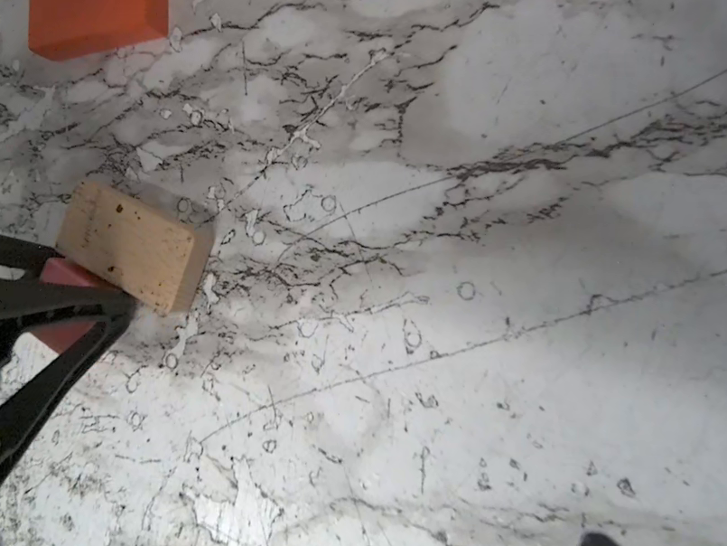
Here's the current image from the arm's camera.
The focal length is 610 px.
Question: If someone slid the small tan block at (133, 243) over to the orange block at (97, 6), would it travel up or down in the frame?
A. down
B. up
Answer: B.

Question: To be centred horizontally in the shot, must the small tan block at (133, 243) move to the right or to the left?
A. right
B. left
Answer: A.

Question: Quick one: the small tan block at (133, 243) narrower than 10 mm?
A. No
B. Yes
Answer: A.

